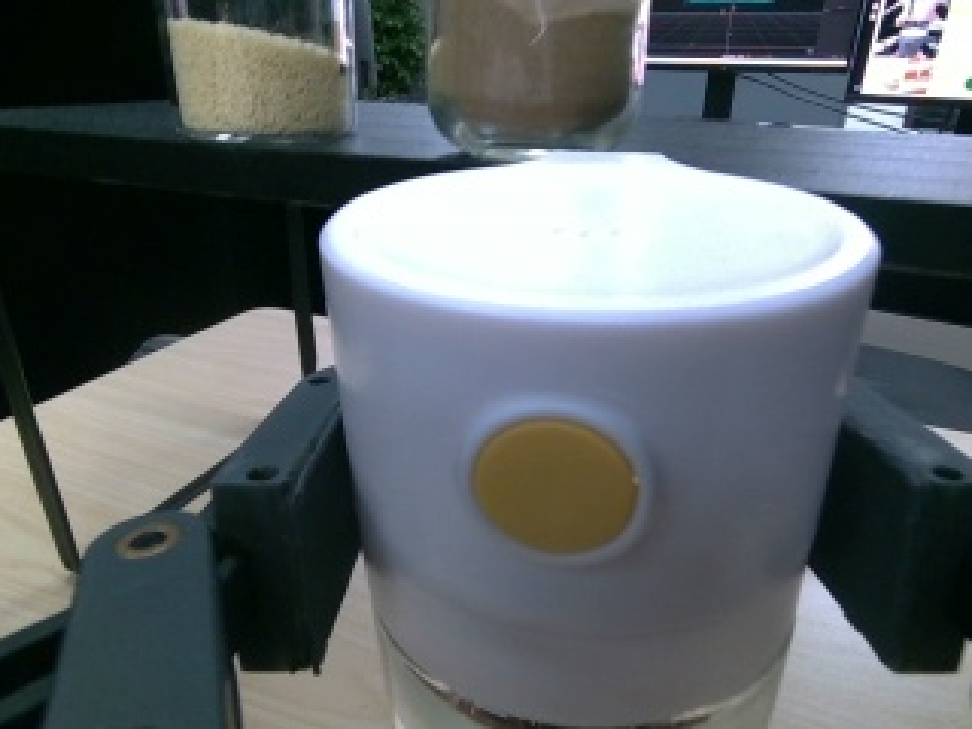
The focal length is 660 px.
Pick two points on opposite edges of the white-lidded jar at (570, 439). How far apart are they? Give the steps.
Real size: about 5.1 cm
Edge pixels: (346, 441), (832, 437)
Size in the image = sqrt((832 - 346)^2 + (441 - 437)^2) = 486 px
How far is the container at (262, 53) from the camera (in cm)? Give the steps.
Real size: about 5.4 cm
Edge pixels: (171, 69), (353, 69)
Size in the image = 353 - 171 = 182 px
Depth = focal length * real size / size in the image = 660 * 5.4 / 182 = 19.6 cm
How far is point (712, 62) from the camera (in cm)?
166.2
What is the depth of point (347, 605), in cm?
31.8
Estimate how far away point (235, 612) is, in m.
0.07
